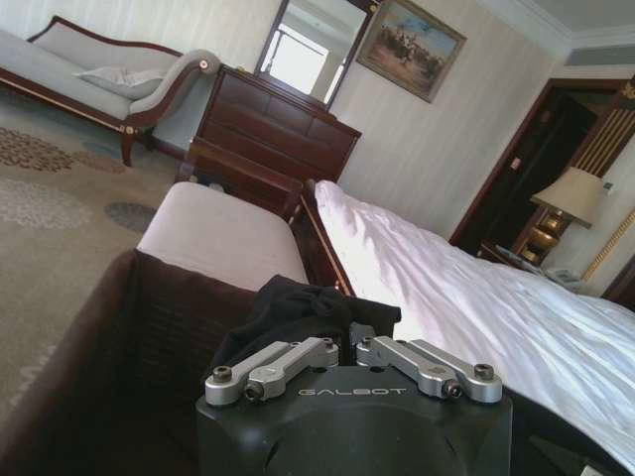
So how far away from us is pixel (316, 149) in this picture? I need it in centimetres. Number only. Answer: 306
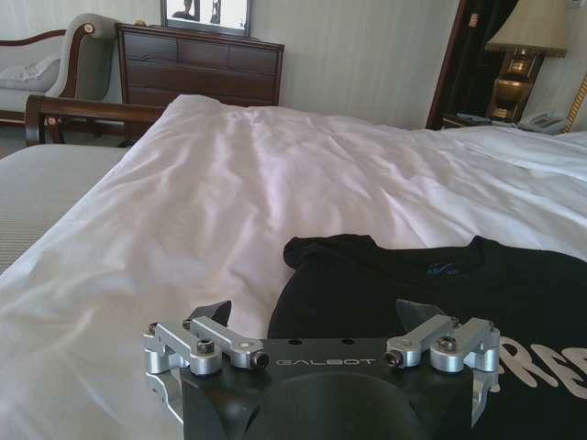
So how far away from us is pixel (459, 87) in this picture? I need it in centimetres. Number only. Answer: 329
